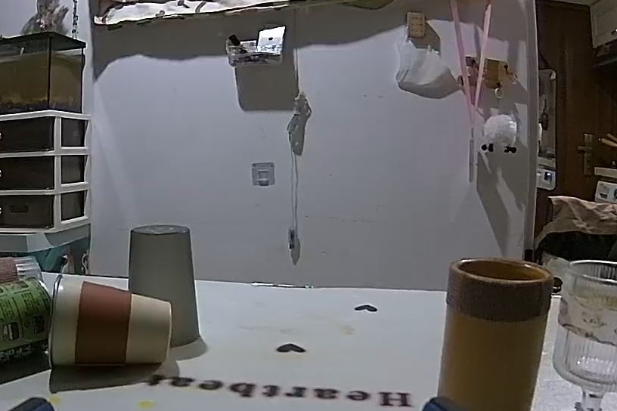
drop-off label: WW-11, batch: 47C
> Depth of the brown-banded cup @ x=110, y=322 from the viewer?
approx. 469 millimetres
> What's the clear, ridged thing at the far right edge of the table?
a stemmed drinking glass
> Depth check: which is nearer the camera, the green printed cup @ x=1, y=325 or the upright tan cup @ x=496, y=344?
the upright tan cup
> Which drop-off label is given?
WW-11
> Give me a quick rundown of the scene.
A white tabletop with heart marks and printed lettering has several cups on it, some upright and one striped one lying on its side. Behind it is a plain pale wall with a hanging cord, a wall plate and a small holder of items. There's a stack of drawers on the left and a doorway area on the right.
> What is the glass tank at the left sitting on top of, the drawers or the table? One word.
Drawers
